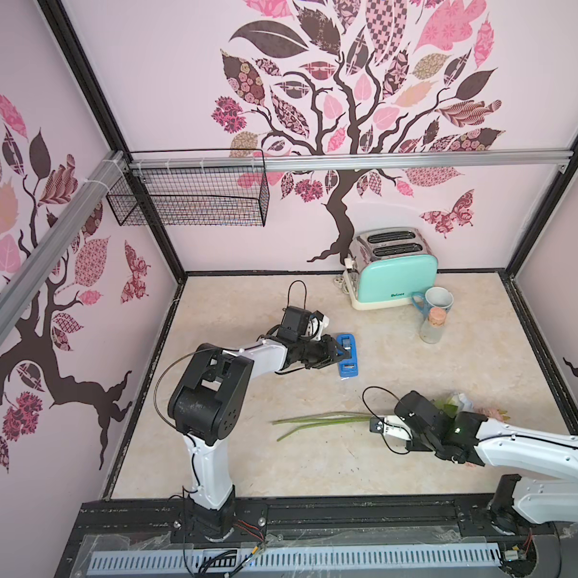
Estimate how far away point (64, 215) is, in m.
0.722
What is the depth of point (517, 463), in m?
0.545
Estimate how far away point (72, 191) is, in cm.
75.8
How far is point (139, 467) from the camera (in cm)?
82.7
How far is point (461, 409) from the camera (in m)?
0.827
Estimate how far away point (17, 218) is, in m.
0.628
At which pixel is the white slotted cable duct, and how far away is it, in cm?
(465, 553), 71.8 cm
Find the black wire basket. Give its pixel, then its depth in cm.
(177, 190), 96.3 cm
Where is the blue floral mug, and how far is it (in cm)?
(440, 296), 105.8 cm
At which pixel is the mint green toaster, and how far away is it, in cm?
(385, 266), 100.4 cm
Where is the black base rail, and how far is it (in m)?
(455, 519), 0.757 m
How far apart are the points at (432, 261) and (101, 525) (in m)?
1.047
